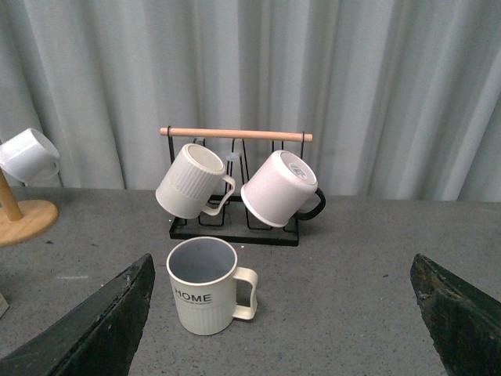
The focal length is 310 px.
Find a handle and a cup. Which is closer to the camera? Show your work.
Handle: at (246, 274), depth ≈ 36.6 cm
Cup: at (204, 272), depth ≈ 43.6 cm
Compare the depths: 36.6 < 43.6
Closer to the camera: handle
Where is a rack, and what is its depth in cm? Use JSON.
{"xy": [228, 226], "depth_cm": 58.1}
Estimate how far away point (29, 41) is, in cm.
55.3
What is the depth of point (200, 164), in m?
0.461
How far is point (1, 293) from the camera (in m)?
0.442
